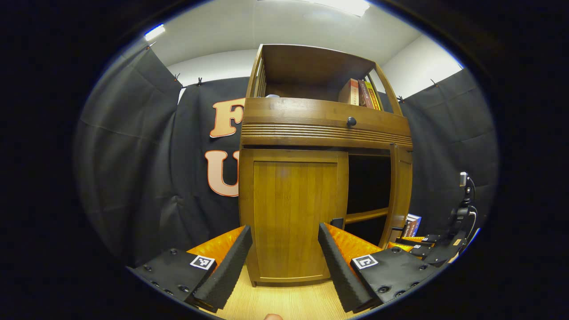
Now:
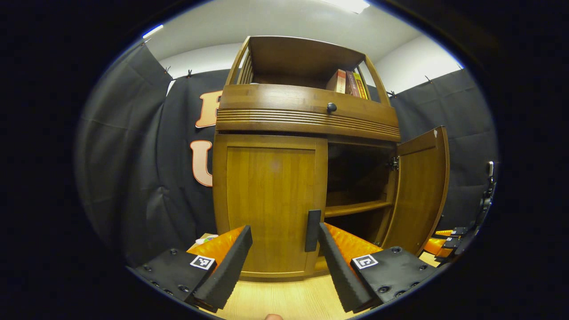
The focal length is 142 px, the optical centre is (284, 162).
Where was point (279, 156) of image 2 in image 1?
[304, 169]
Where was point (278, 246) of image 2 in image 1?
[300, 253]
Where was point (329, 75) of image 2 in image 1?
[341, 84]
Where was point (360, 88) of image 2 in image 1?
[372, 97]
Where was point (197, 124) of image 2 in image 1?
[211, 134]
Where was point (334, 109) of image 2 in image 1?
[353, 123]
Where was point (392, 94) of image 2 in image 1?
[400, 99]
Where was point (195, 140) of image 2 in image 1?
[210, 150]
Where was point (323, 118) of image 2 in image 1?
[344, 132]
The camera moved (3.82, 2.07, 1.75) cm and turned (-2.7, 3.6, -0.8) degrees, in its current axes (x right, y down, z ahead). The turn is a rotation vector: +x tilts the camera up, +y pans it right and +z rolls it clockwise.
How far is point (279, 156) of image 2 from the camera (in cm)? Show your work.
Same point in image 1: (304, 169)
Lens distortion: small
With the camera's turn undone = (304, 169) rotated by (2.7, -3.6, 0.8) degrees = (295, 162)
Disparity in x = 295 - 279 = 16 px
Pixels from centre = 295 - 284 = 11 px
Depth = (focal length · move right - pixels from centre · move ahead) / disparity = (142 · 3.82 - 11 · 1.75) / 16 = (542.44 - 19.25) / 16 = 523.19 / 16 = 32.7 cm
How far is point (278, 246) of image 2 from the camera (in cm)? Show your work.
Same point in image 1: (300, 253)
Lens distortion: too large to triangulate
Depth ≈ 32.3 cm
